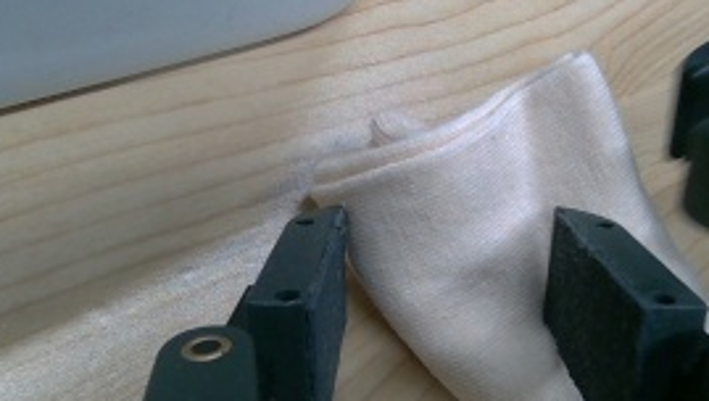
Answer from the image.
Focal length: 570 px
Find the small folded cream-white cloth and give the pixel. (x=494, y=262)
